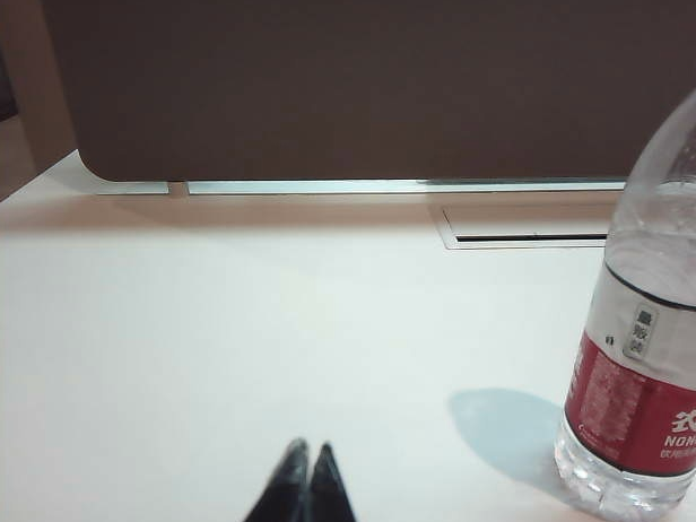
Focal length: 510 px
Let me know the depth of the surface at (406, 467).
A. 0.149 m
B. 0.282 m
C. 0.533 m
B
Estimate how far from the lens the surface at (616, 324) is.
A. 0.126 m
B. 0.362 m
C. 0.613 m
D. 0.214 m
D
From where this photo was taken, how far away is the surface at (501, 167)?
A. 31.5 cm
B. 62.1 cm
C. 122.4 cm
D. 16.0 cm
B
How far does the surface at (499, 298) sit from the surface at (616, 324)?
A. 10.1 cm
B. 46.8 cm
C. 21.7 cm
C
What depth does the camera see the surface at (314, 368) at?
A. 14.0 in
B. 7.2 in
A
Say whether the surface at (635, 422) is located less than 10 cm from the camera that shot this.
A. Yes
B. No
B
